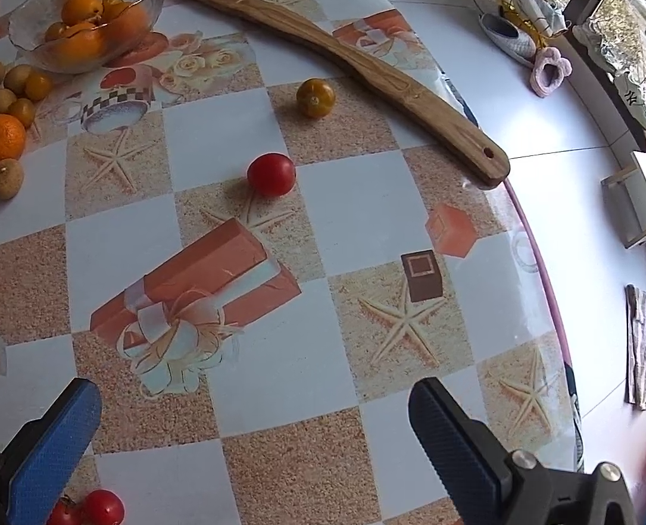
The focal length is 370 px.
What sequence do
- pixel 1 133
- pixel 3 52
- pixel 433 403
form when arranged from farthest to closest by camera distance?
pixel 3 52 > pixel 1 133 > pixel 433 403

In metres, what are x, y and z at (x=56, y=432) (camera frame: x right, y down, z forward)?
(-0.064, 0.043, 0.066)

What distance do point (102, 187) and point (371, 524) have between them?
230mm

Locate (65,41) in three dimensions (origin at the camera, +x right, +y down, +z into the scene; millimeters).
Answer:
(-148, -140, 152)

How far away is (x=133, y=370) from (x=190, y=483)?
0.203ft

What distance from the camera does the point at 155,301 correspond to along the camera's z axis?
6.42 inches

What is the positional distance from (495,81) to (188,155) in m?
1.236

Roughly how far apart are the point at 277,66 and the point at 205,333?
0.177 meters

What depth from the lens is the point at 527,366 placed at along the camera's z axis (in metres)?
0.179

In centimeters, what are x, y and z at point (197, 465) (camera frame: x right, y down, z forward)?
(-5.5, 9.4, 14.4)

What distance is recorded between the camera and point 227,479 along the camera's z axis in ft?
0.473

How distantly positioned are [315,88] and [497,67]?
49.54 inches

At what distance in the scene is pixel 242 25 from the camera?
0.230 metres

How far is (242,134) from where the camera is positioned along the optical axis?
19.8 cm

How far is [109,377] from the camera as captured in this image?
0.148 m

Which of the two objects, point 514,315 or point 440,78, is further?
point 440,78

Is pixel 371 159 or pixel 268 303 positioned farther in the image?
pixel 371 159

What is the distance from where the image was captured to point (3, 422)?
12.7 cm

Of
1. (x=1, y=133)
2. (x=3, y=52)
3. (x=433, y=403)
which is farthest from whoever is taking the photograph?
(x=3, y=52)

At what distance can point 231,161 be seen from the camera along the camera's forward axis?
0.192m

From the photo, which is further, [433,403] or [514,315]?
[514,315]

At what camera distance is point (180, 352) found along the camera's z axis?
0.158 metres

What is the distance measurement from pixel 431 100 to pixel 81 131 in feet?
0.737
